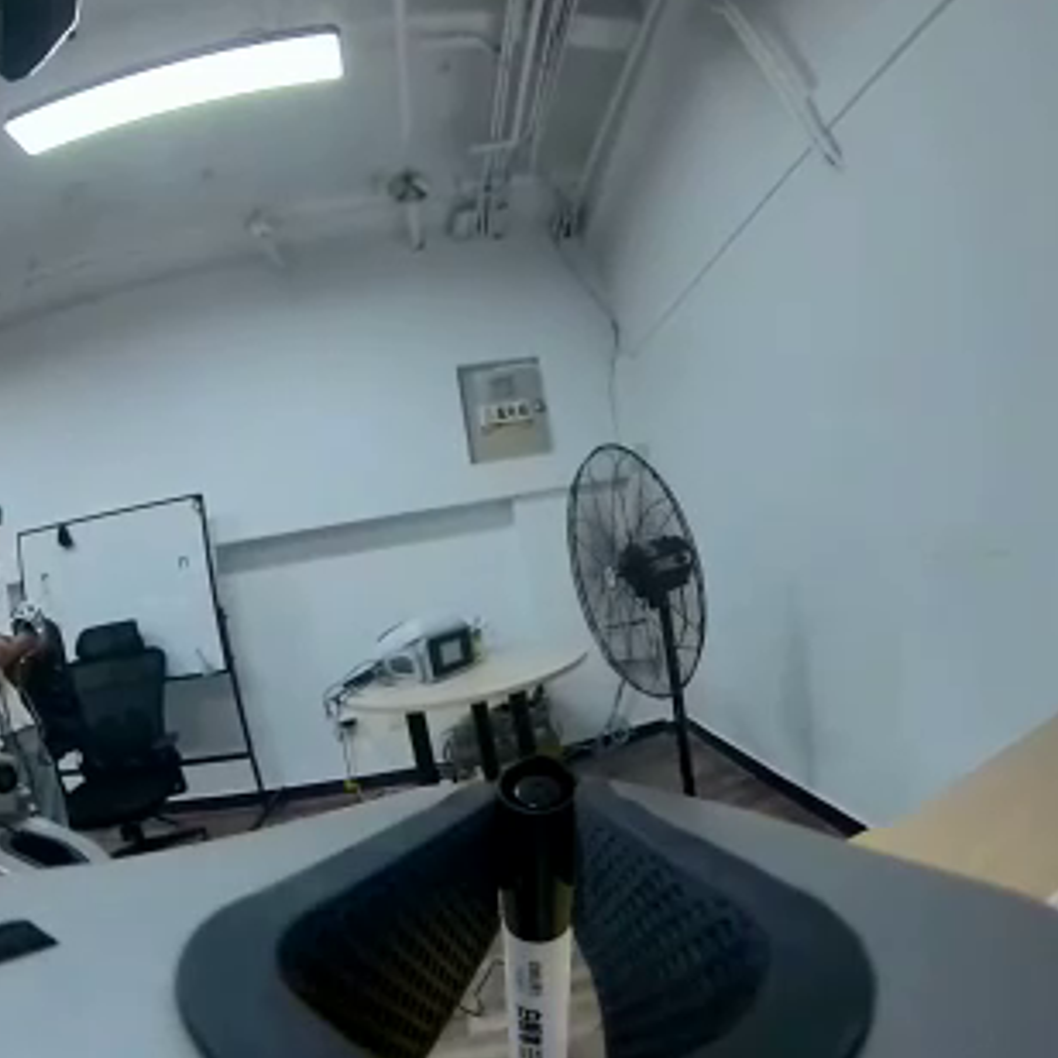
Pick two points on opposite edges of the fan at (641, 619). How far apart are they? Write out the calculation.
Real size ≈ 35.4 cm
Opposite edges: (591, 632), (701, 605)
Apparent size = sqrt((701 - 591)^2 + (632 - 605)^2) = 113 px
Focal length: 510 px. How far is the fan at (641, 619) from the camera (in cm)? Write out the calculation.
Distance from the camera = focal length * real size / apparent size = 510 * 35.4 / 113 = 159.8 cm
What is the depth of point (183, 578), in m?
2.28
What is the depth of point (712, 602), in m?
2.26
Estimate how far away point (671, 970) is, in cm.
6.8
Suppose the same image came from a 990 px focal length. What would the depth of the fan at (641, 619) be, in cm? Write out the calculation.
Distance from the camera = focal length * real size / apparent size = 990 * 35.4 / 113 = 310.1 cm
